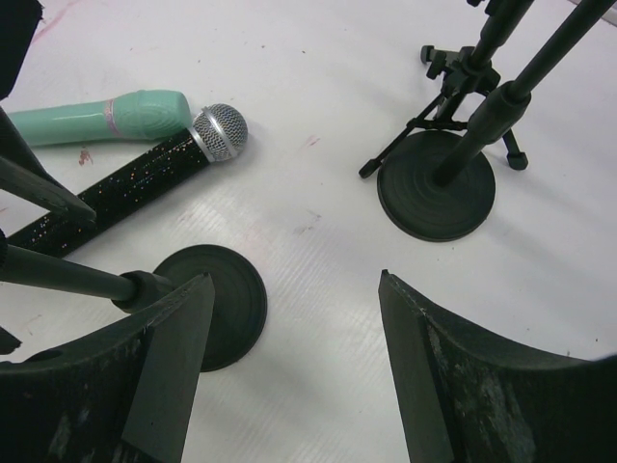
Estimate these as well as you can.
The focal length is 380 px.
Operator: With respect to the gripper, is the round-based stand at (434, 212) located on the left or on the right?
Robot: Right
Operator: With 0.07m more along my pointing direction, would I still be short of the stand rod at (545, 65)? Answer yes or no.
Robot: Yes
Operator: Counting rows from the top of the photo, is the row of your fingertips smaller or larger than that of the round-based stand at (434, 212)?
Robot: Larger
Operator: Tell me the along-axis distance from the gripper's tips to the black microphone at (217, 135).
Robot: 0.196m
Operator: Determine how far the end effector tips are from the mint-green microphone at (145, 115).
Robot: 0.269m
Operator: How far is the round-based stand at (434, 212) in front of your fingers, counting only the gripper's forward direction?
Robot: 0.154m
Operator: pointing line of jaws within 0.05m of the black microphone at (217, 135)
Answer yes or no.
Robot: No
